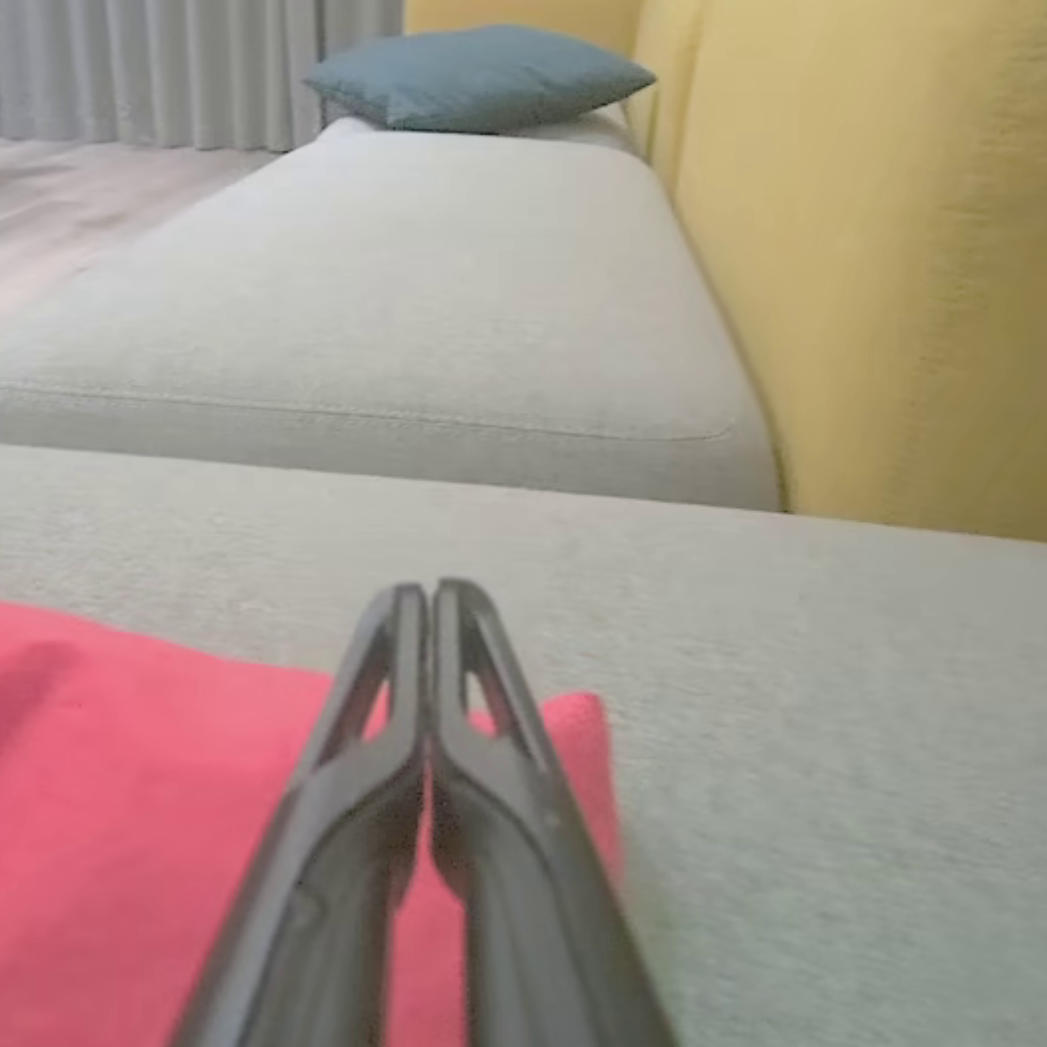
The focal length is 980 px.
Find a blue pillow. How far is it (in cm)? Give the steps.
Pixel: (501, 76)
Opposite edges: (324, 97), (636, 63)
Apparent size = √((636 - 324)² + (97 - 63)²) = 314 px
Actual size ≈ 53.2 cm
Depth = focal length · actual size / apparent size = 980 · 53.2 / 314 = 166.0 cm
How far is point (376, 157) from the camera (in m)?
1.223
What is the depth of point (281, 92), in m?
3.514
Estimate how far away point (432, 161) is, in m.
1.237
